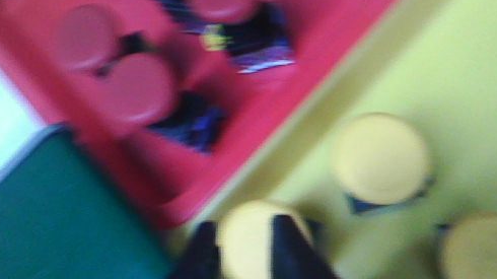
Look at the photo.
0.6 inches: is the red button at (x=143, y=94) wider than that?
Yes.
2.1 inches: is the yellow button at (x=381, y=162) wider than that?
No.
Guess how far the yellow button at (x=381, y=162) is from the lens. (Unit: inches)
About 7.7 inches.
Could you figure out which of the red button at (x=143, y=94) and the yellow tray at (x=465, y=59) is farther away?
The yellow tray sits farther back.
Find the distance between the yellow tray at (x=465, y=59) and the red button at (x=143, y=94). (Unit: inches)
Roughly 6.9 inches.
